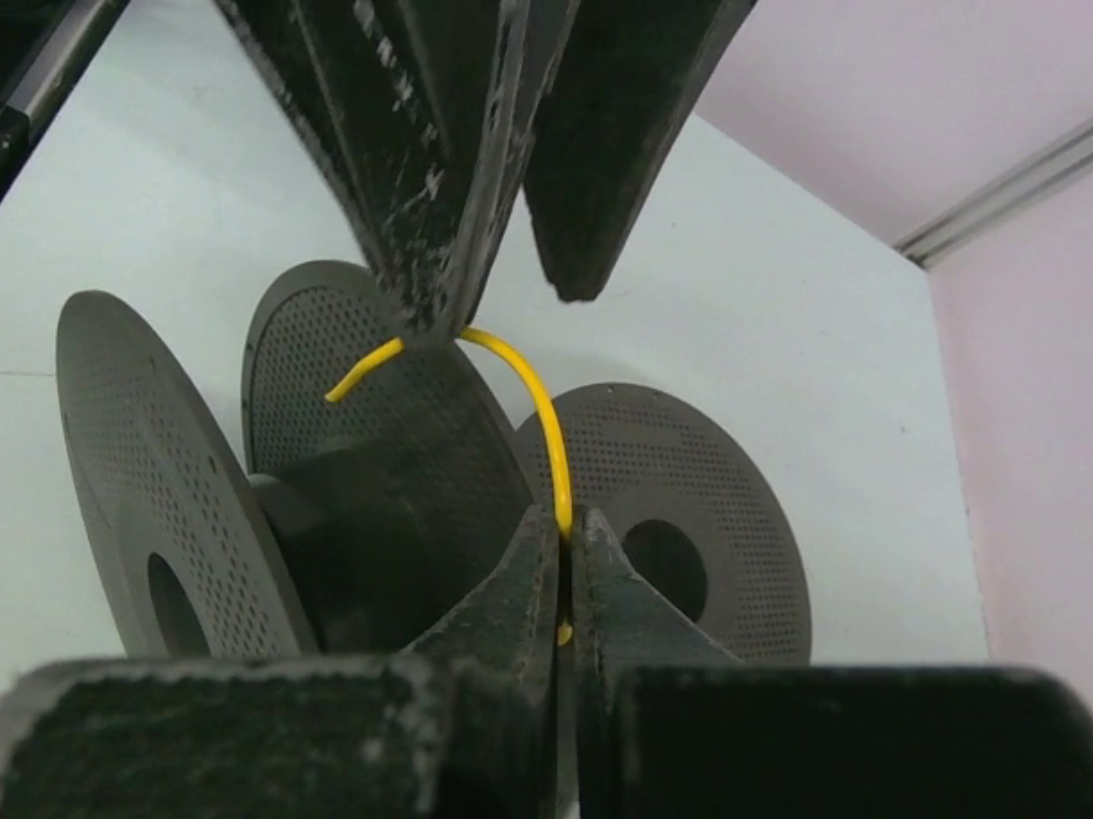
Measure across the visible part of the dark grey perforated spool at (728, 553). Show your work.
Actual span: about 18.0 cm
Endpoints: (581, 388), (809, 643)
Span in the image = sqrt((809 - 581)^2 + (643 - 388)^2) = 342 px
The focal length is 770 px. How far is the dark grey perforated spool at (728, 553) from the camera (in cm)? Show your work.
Distance = focal length * actual span / span in the image = 770 * 18.0 / 342 = 40.5 cm
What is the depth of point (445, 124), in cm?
12.3
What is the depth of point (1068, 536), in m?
0.61
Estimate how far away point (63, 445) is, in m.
0.30
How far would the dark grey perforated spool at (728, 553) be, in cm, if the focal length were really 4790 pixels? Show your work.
Distance = focal length * actual span / span in the image = 4790 * 18.0 / 342 = 252.1 cm
